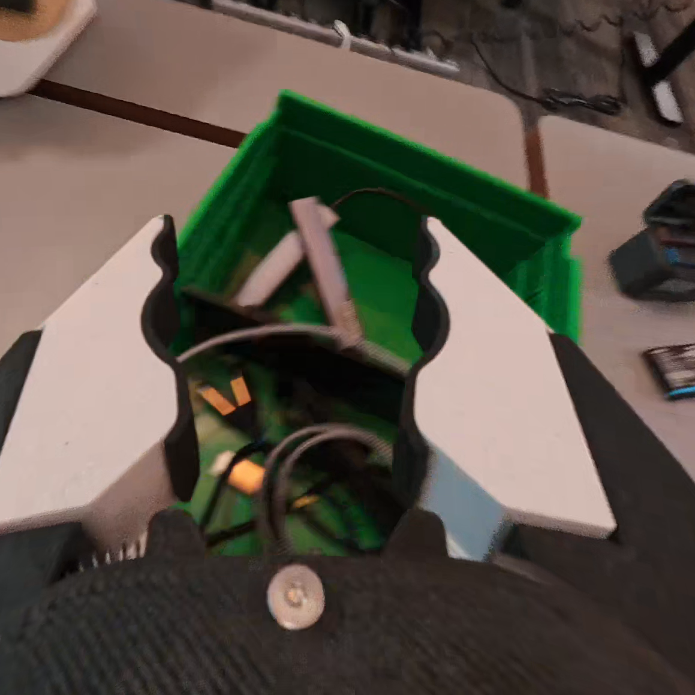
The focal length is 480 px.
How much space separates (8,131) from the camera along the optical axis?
327 millimetres

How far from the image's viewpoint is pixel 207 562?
56 millimetres

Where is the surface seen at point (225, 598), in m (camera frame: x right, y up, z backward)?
(-0.013, -0.025, -0.054)

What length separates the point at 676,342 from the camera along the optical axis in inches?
17.59

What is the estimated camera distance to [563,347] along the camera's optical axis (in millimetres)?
92

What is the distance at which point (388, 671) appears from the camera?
0.052 meters

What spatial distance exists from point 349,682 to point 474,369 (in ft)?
0.161

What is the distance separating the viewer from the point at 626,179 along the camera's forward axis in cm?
51.3

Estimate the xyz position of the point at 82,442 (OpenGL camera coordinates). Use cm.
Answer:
(-3.8, -1.3, -6.9)

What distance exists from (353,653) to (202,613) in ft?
0.049

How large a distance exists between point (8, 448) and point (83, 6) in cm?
50.4

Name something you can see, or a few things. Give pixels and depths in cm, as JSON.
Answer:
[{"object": "white block", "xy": [272, 273], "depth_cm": 32.2}, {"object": "grey slim hub", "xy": [322, 263], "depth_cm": 31.2}, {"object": "green plastic bin", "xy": [437, 176], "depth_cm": 31.4}]

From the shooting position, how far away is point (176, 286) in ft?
0.799

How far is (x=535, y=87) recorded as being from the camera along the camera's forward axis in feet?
5.693

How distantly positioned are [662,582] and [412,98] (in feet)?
1.627
